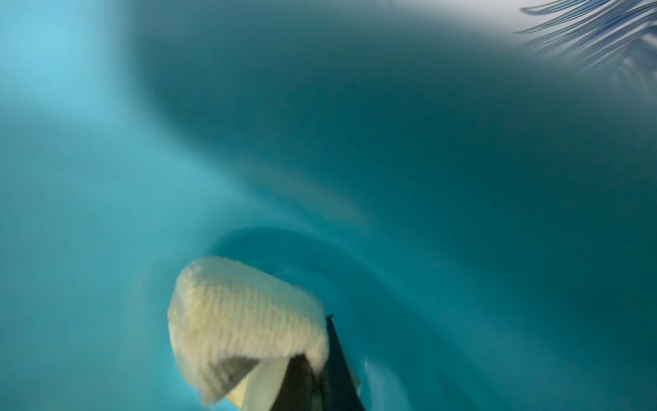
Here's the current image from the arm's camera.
Give me the direct distance from the spot at (248, 353) to the spot at (297, 374). (Unit: cm) No need to be exact.
Answer:
2
Estimate how far from the lens the spot at (286, 388) is. (Unit: cm) No need to be exact.
Answer:
6
Tell me the distance from the viewpoint to the spot at (248, 353). (Unit: cm) No need to be exact.
Answer:
7
